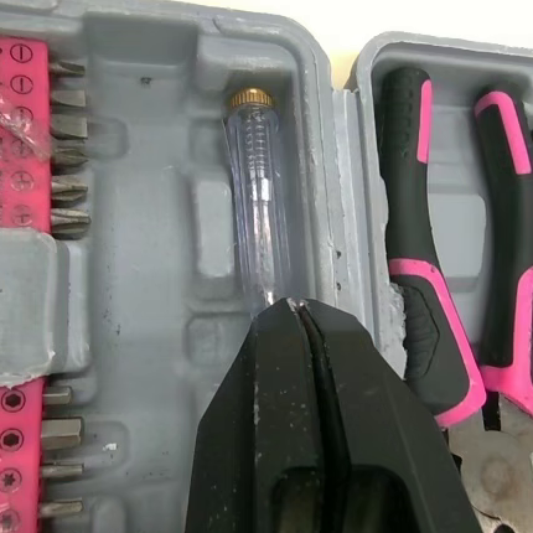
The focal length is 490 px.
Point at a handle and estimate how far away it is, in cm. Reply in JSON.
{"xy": [521, 352], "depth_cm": 12.6}
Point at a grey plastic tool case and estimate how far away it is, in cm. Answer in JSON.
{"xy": [162, 321], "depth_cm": 11.2}
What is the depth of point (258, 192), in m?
0.12
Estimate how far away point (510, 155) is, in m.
0.14
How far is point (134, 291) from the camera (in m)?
0.11
